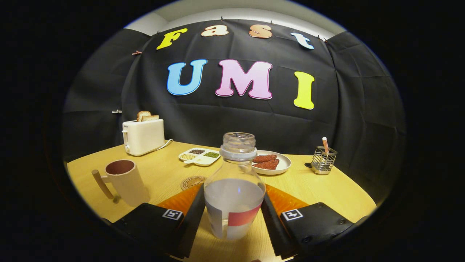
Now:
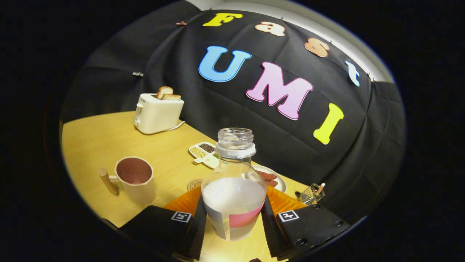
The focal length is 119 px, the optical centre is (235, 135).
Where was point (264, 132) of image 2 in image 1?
[247, 121]
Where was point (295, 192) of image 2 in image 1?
[305, 164]
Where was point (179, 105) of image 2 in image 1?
[159, 123]
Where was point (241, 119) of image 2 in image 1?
[222, 118]
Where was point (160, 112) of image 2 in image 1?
[143, 133]
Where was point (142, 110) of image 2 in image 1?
[127, 135]
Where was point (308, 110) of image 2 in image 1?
[278, 86]
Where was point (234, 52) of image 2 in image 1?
[191, 63]
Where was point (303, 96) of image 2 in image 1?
[267, 75]
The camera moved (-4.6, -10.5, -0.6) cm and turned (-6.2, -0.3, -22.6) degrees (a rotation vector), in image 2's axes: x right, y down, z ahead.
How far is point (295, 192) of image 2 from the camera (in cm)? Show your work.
Same point in image 1: (305, 164)
Lens distortion: too large to triangulate
Estimated depth ~ 44.8 cm
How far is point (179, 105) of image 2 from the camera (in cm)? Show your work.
Same point in image 1: (159, 123)
Lens distortion: too large to triangulate
Estimated depth ~ 48.3 cm
